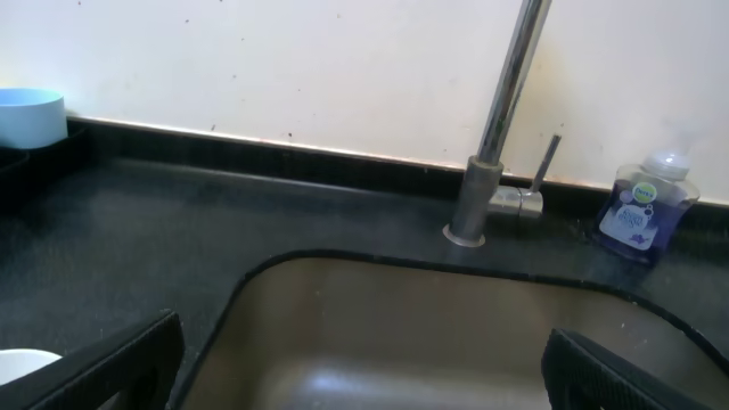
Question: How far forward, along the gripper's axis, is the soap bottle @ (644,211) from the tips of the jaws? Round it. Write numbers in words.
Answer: Twenty-five centimetres.

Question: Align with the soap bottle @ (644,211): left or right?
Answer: Right.

